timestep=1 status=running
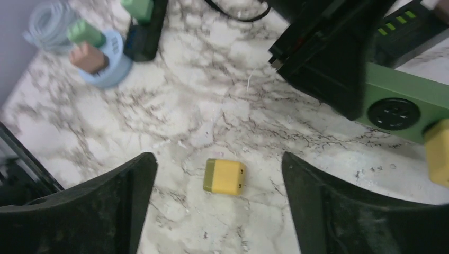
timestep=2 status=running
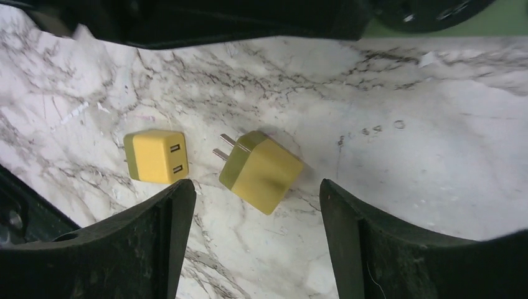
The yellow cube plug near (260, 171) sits 17.4 cm from the camera.
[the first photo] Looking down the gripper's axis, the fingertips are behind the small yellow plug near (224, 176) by 5.2 cm.
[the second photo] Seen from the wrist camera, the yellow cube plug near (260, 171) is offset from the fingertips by 0.2 cm to the right.
